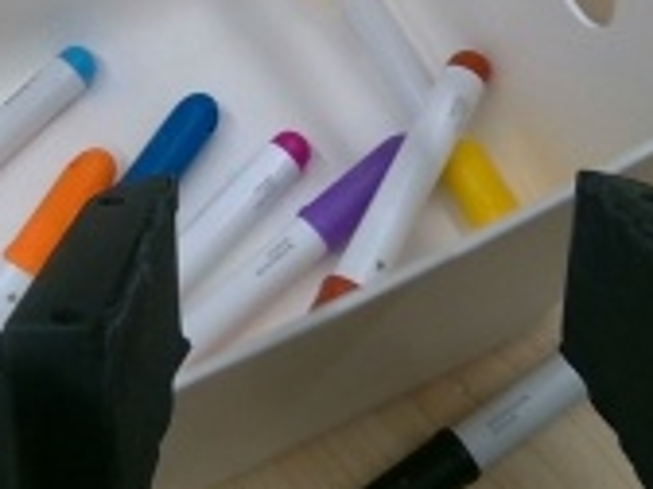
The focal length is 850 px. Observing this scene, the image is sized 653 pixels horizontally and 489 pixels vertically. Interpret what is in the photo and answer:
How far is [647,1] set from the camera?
18.0 centimetres

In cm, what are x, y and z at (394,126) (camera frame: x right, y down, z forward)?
(2.4, -4.2, 29.5)

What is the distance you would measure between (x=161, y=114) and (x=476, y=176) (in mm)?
114

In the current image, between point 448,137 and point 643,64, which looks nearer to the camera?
point 643,64

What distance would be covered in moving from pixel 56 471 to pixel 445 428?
19.0cm

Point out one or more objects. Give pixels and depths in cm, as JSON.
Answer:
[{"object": "black marker", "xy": [452, 456], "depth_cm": 24.5}]

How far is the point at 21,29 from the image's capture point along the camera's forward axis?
0.960 feet

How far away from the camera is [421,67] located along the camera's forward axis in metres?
0.289

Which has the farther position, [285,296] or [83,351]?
[285,296]

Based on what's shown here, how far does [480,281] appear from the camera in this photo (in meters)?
0.147

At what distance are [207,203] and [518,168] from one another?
0.103 m

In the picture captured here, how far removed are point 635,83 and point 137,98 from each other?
177 millimetres

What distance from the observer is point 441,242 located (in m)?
0.279

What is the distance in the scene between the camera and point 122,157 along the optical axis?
0.296 metres

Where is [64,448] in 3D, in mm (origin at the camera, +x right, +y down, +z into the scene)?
(-23, 18, 74)

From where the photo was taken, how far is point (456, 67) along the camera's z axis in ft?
0.903

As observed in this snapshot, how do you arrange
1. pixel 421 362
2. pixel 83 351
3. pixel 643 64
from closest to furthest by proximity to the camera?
pixel 83 351, pixel 643 64, pixel 421 362

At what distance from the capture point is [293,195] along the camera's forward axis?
0.942 ft
